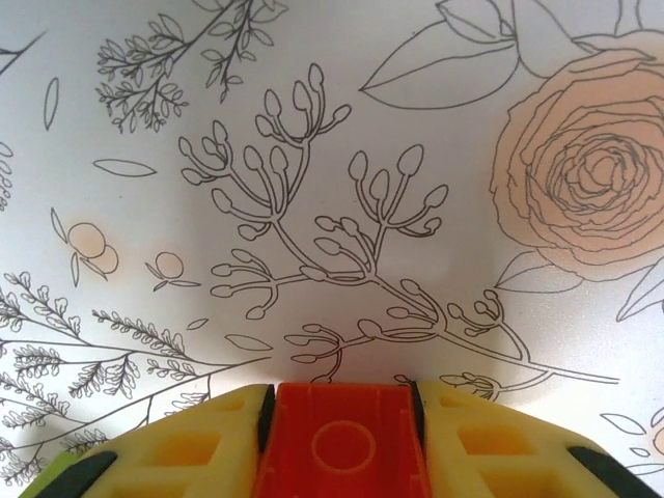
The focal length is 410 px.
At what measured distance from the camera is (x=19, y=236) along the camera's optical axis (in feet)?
0.313

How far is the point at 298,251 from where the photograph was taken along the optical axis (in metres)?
0.085

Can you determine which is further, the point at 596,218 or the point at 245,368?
the point at 245,368

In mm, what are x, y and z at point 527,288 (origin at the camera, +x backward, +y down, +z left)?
(-80, 8, -38)

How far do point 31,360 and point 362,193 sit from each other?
10.4 centimetres

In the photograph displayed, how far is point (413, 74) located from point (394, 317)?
0.159ft

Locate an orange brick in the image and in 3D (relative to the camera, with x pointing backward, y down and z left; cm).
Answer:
[343,446], at (-8.6, 4.2, -0.2)

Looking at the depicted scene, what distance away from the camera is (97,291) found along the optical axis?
3.86 inches

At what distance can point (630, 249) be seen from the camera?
0.243ft

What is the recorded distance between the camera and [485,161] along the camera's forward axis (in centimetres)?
7.2

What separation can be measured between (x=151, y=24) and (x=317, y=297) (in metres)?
0.061

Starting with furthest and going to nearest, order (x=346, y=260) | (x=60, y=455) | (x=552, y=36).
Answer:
(x=60, y=455)
(x=346, y=260)
(x=552, y=36)

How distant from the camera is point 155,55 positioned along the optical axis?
0.074 m

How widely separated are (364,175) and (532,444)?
53 millimetres

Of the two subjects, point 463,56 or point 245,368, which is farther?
point 245,368

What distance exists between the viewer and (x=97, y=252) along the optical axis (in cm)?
9.4

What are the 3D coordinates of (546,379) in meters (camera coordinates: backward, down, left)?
(-0.087, 0.028, -0.046)

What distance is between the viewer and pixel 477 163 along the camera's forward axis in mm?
73
